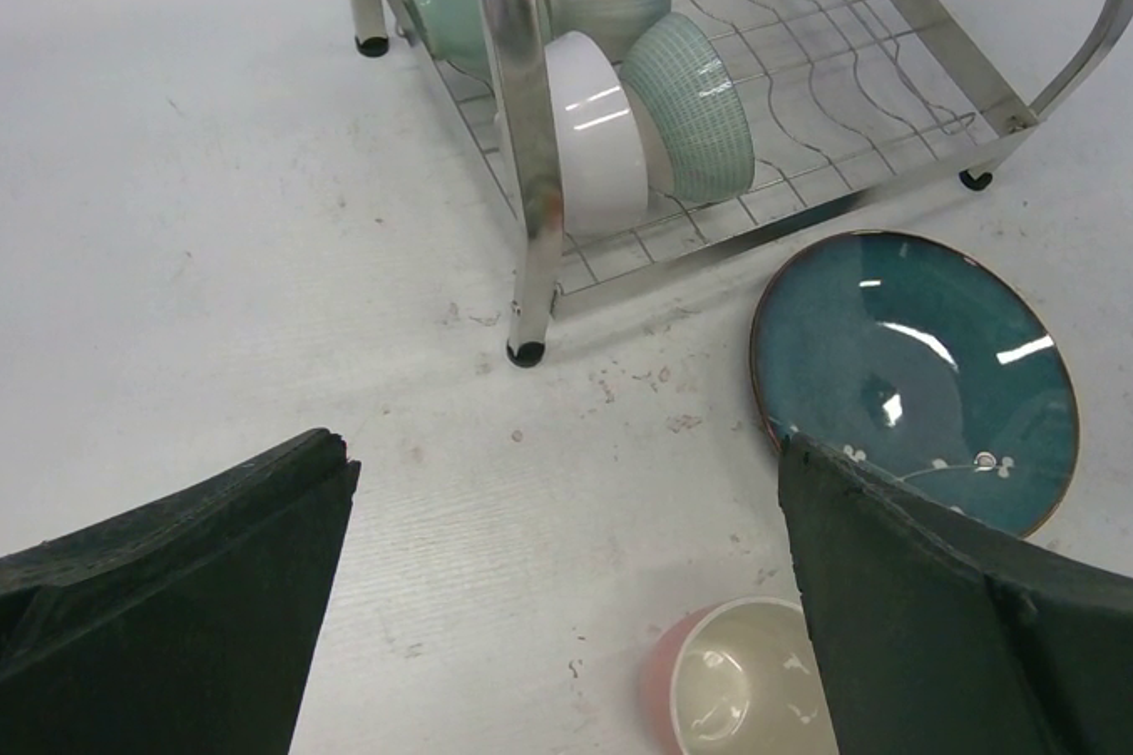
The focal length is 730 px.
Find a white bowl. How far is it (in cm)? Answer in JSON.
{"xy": [596, 128], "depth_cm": 35.2}
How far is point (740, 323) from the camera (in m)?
0.475
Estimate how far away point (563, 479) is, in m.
0.417
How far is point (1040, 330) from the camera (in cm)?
47.0
